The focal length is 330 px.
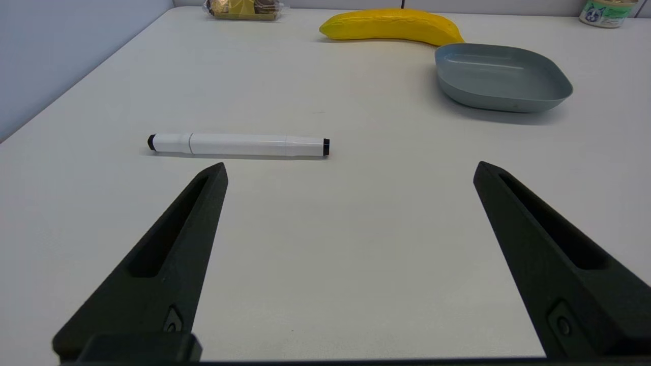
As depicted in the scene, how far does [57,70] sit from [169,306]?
1.373 feet

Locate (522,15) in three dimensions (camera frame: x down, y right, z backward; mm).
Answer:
(-306, 341, -577)

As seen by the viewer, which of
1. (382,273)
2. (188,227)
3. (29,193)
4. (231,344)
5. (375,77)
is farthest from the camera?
(375,77)

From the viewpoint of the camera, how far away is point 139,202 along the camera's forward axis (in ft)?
0.803

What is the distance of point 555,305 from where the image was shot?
0.255 feet

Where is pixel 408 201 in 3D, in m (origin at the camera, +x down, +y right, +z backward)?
(0.010, 0.058, -0.247)

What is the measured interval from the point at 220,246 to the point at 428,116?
0.236 meters

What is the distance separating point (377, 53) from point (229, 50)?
7.91 inches

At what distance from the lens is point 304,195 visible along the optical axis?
250 mm

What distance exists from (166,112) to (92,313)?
0.314 metres

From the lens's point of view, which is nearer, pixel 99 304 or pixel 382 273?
pixel 99 304

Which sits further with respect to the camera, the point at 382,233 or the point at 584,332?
the point at 382,233

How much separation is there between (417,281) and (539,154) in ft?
0.608

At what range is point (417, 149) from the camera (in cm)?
29.3

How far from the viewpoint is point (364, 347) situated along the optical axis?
168mm

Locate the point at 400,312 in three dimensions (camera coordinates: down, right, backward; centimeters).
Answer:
(7.0, 3.9, -18.2)

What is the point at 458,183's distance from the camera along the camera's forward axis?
0.262m

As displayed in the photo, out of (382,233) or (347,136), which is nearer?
(382,233)

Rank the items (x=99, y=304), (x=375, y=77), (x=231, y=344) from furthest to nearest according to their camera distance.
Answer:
1. (x=375, y=77)
2. (x=231, y=344)
3. (x=99, y=304)

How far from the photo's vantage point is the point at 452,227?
228 millimetres

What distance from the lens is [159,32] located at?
1.622 feet

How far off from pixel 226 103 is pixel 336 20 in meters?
0.212

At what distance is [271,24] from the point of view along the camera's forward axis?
52.2 cm
